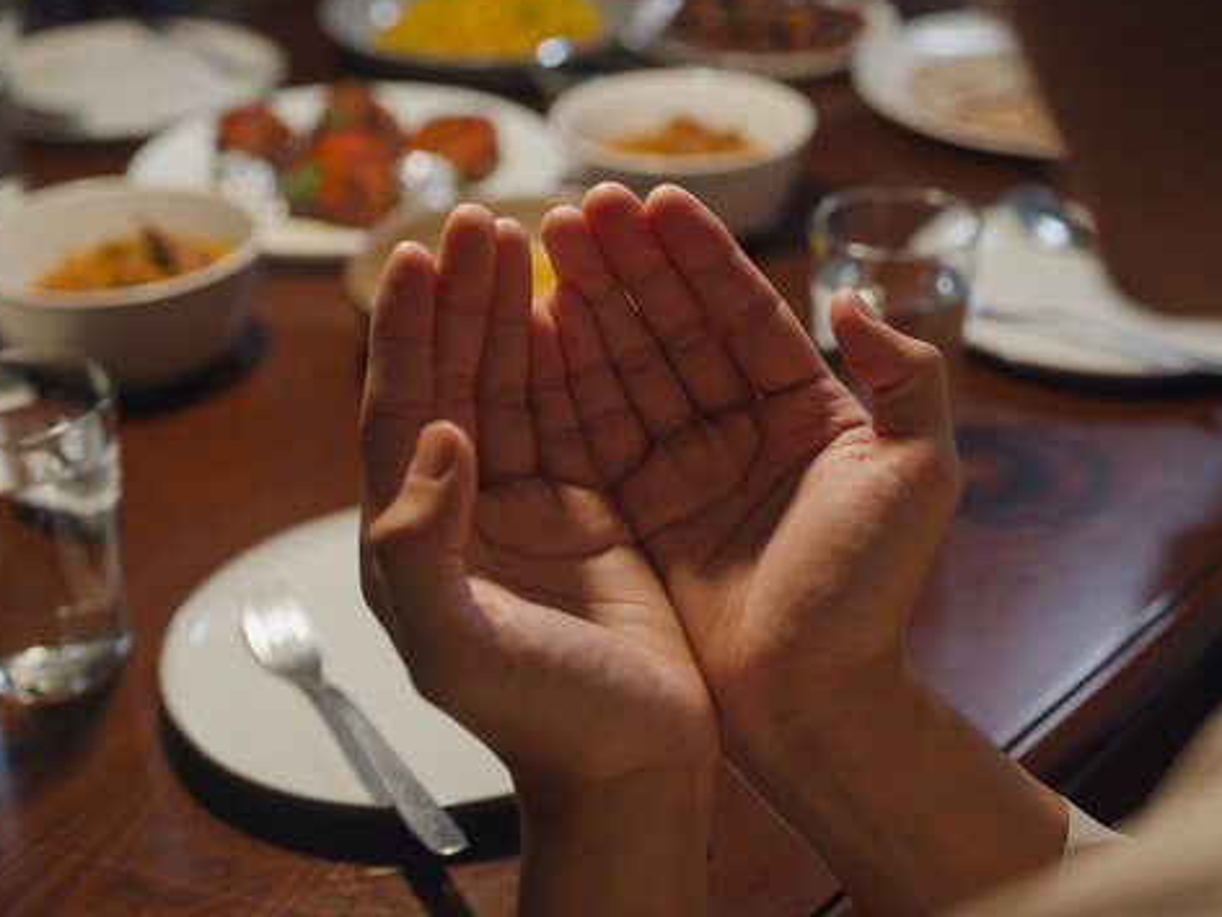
how long is the plate of food @ (355, 156)
Tell me briefly. -> Roughly 0.8 feet.
Is the width of the drinking glass @ (894, 260) above 0.4 feet? -> no
What's the distance to the white bowl @ (117, 314) from the camera position? Answer in a sentence. -> The camera is 3.9 feet from the white bowl @ (117, 314).
